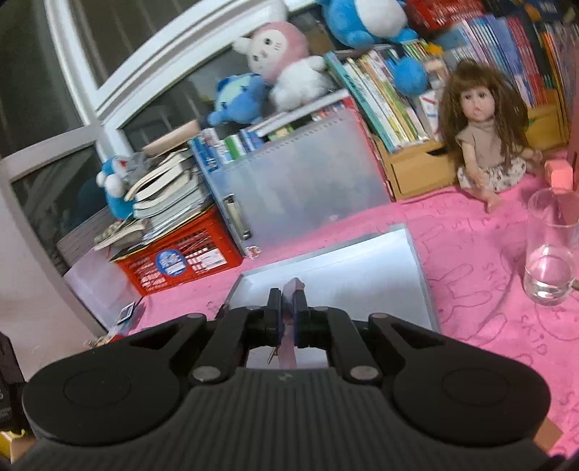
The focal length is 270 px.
Along the viewing direction, how far away is point (205, 252)?
approx. 62.2 centimetres
Work out how far point (387, 185) is from the camera's viewpoint.
approx. 51.1 centimetres
Estimate how far from the lens point (198, 40) is.
approx. 59.5 centimetres
Compute the depth of point (405, 78) in camera coordinates.
approx. 42.5 centimetres
what's the real distance point (205, 252) to point (387, 185)
approx. 43.4 centimetres
Estimate the distance between the camera and point (195, 269).
approx. 65.1 centimetres
does point (420, 156) exceed 20 centimetres in distance from the camera
yes
the depth at point (72, 333)?
approx. 47.8 centimetres
